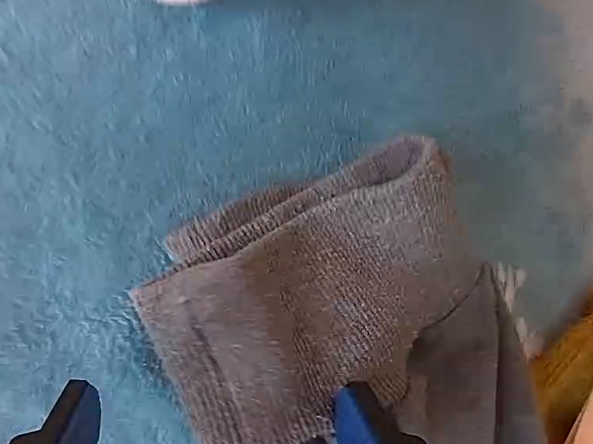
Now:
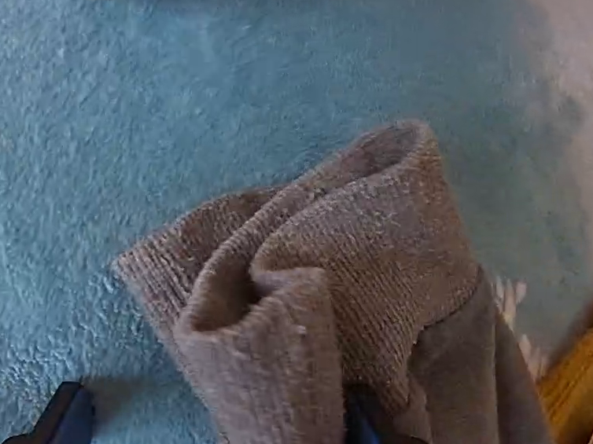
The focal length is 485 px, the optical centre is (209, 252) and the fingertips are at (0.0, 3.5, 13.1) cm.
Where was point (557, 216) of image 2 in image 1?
[560, 213]
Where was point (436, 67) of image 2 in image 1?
[458, 72]
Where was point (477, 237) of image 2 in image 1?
[484, 230]
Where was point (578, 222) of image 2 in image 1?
[580, 219]
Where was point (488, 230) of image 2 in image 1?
[494, 224]
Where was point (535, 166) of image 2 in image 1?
[543, 166]
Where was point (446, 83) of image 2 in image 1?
[466, 87]
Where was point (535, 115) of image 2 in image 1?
[548, 118]
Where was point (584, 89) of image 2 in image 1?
out of view
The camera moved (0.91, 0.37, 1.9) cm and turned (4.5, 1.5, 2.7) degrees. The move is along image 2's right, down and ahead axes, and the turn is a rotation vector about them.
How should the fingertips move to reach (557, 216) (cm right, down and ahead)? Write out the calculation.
Same point in image 1: (560, 213)
Lens distortion: too large to triangulate
Estimated depth ≈ 17.6 cm
Right of the camera ≈ 15.6 cm
Down from the camera ≈ -1.6 cm
From the fingertips = (right, down, depth) − fingertips = (15.6, -1.6, 17.6) − (0.0, 3.5, 13.1) = (15.6, -5.1, 4.5) cm
Is that point where the fingertips would close? no
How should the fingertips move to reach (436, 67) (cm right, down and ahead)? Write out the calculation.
Same point in image 1: (458, 72)
Lens distortion: too large to triangulate
Estimated depth ≈ 14.4 cm
Right of the camera ≈ 7.8 cm
Down from the camera ≈ -6.4 cm
From the fingertips = (right, down, depth) − fingertips = (7.8, -6.4, 14.4) − (0.0, 3.5, 13.1) = (7.8, -9.9, 1.3) cm
Is that point where the fingertips would close? no
